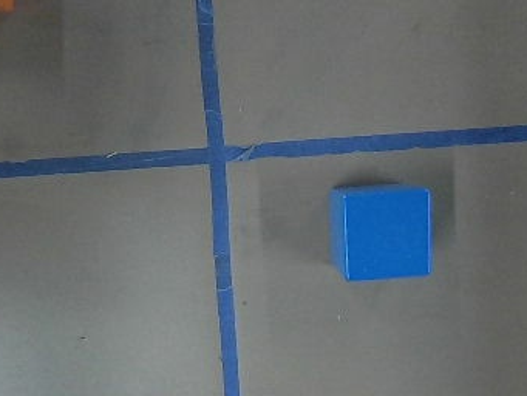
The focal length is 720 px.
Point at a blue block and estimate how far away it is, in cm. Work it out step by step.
Position in the image: (382, 221)
Edges: (380, 186), (380, 279)
Size in pixels = 279 - 186 = 93 px
Actual size ≈ 5.1 cm
Depth = focal length · actual size / size in pixels = 720 · 5.1 / 93 = 39.5 cm
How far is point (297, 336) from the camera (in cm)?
45.9
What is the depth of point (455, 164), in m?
0.441
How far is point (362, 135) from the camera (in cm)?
43.7
